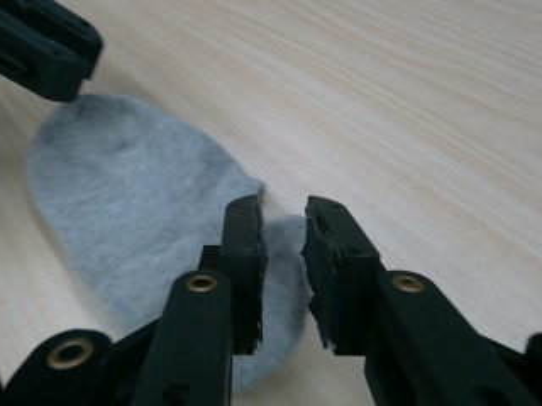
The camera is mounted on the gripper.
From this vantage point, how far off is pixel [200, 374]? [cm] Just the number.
4.8
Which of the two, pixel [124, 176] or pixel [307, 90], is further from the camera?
pixel [307, 90]
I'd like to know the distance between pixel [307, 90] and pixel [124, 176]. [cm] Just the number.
11.3
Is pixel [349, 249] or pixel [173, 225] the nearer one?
pixel [349, 249]
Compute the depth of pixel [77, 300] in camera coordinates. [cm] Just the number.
15.4
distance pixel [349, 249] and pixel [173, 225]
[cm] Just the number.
10.8
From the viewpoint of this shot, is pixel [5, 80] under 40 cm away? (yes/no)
yes
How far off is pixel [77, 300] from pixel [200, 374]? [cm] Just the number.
13.0
